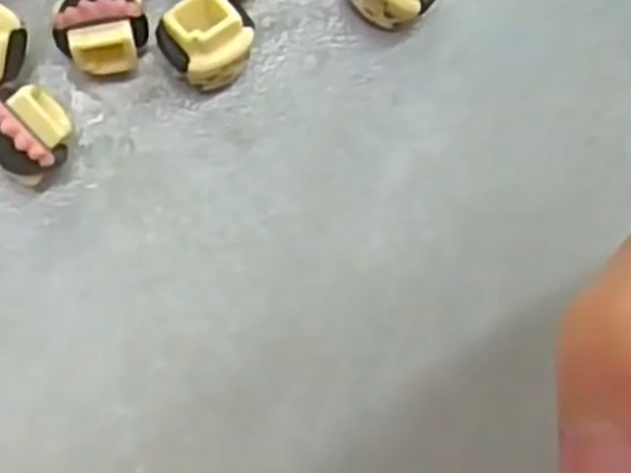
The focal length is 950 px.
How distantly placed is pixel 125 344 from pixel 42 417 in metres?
0.019

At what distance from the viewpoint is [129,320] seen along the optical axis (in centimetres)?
17.3

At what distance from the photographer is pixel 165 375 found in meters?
0.174

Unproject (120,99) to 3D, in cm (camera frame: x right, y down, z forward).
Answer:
(-3.6, -2.5, 17.4)

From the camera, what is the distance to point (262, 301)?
17.8cm

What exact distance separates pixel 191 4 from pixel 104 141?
0.030 meters

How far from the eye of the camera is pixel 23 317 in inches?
6.71

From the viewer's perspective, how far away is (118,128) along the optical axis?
174 mm

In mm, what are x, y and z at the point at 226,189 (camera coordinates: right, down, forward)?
(-17, -9, 177)

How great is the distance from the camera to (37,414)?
0.170 meters

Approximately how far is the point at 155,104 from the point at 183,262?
3.0 centimetres

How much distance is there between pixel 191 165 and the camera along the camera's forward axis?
17.6 centimetres

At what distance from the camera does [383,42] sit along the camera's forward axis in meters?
0.183

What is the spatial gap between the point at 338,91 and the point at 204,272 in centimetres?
4.3

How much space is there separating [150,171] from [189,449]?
5.1 cm

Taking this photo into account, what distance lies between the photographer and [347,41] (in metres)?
0.182

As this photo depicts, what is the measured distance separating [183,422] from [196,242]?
3.3 cm

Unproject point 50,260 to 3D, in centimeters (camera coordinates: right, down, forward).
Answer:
(-4.8, 0.4, 17.2)
